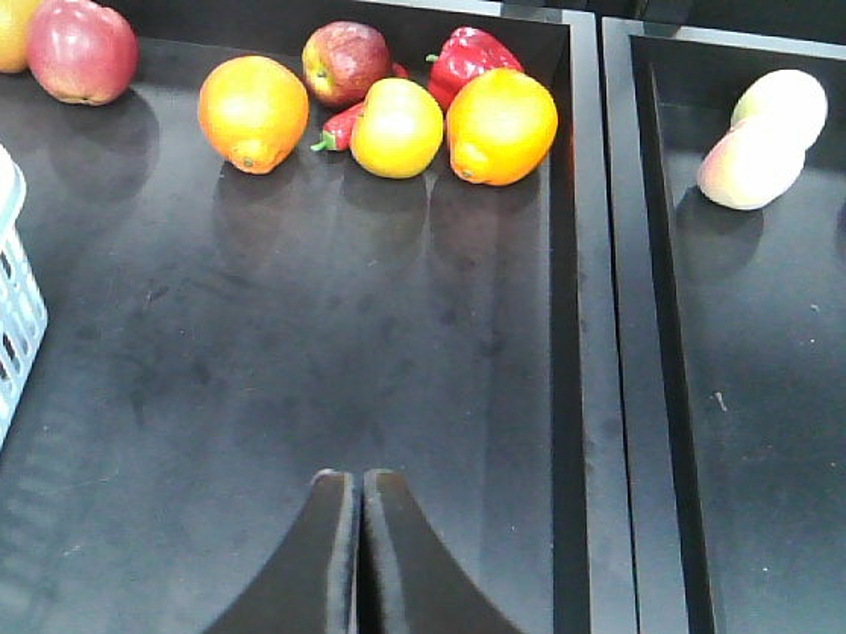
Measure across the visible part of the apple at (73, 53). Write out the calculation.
Real span: about 9.4 cm
Endpoints: (28, 53), (138, 53)
Span in pixels = 138 - 28 = 110 px
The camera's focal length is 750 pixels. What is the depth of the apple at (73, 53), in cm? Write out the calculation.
Distance from the camera = focal length * real span / span in pixels = 750 * 9.4 / 110 = 64.1 cm
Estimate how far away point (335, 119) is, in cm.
67.8
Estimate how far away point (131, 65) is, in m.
0.691
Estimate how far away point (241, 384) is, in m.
0.546
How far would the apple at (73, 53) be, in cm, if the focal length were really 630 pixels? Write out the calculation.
Distance from the camera = focal length * real span / span in pixels = 630 * 9.4 / 110 = 53.8 cm
